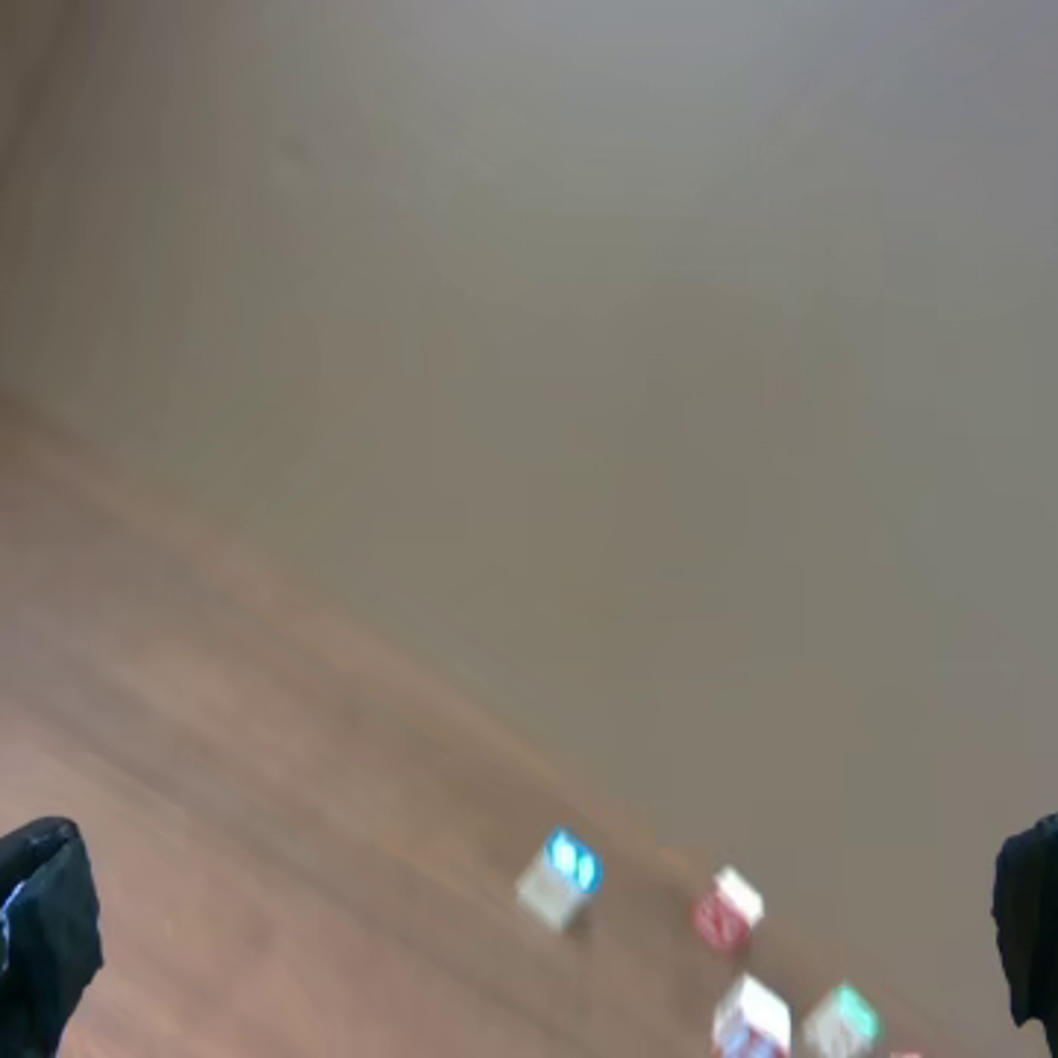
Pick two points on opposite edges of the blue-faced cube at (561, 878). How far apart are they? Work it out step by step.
Actual size ≈ 4.3 cm
Opposite edges: (536, 913), (585, 847)
Size in the image = √((585 - 536)² + (913 - 847)²) = 82 px
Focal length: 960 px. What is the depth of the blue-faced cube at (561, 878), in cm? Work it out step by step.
Depth = focal length · actual size / size in the image = 960 · 4.3 / 82 = 50.3 cm
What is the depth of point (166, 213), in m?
0.63
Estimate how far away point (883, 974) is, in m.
0.67
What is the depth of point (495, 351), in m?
0.62
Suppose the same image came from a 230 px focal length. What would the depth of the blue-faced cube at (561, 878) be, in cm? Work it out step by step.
Depth = focal length · actual size / size in the image = 230 · 4.3 / 82 = 12.1 cm
